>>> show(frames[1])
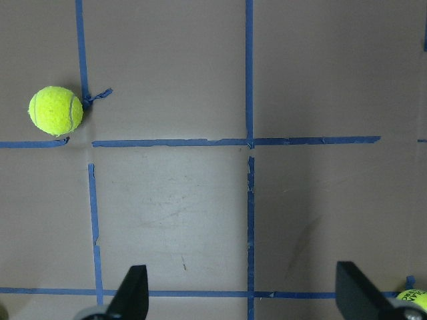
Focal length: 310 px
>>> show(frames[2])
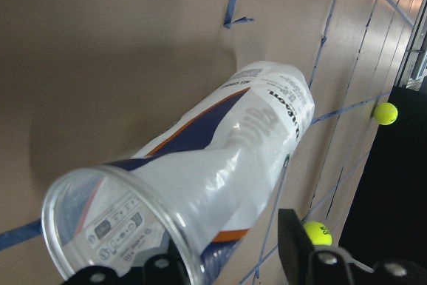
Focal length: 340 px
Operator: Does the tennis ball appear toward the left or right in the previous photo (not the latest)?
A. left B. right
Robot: A
